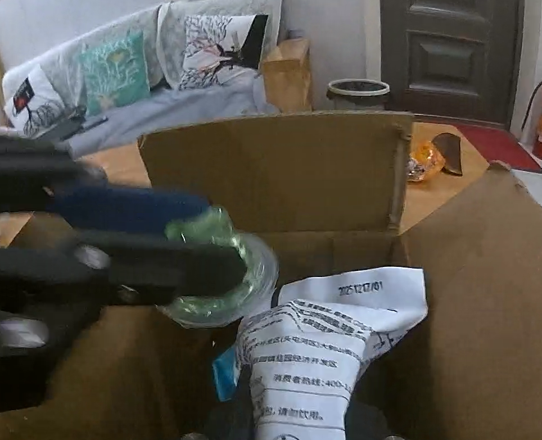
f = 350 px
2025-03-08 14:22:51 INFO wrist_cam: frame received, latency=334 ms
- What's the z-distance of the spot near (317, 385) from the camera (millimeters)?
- 89 mm.
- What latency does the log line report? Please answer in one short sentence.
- The log line reports a latency of 334 ms.
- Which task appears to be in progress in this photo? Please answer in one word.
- Packing
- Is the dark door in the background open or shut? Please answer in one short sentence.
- The dark door in the background appears to be shut.
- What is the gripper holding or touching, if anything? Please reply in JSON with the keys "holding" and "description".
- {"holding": true, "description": "a rounded, shiny, translucent greenish object"}
